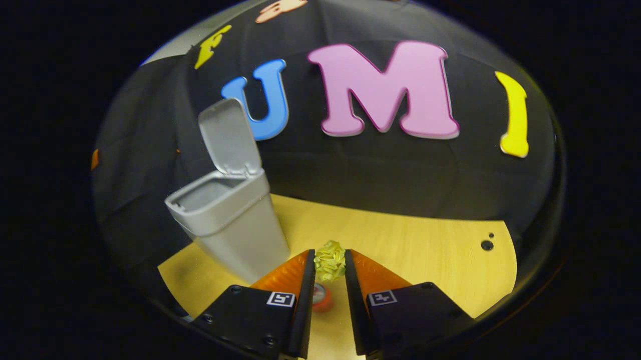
With the light wooden table at (425, 250) set to zero depth, the spot at pixel (192, 141) sits at 11in.
Measured from the camera, the spot at pixel (194, 129) sits behind the spot at pixel (381, 168) by 7in.
The camera is separated from the spot at pixel (378, 219) by 21in.
In the depth comparison of the bin at (235, 220) and the yellow crumpled paper at (329, 261), the closer one is the yellow crumpled paper.
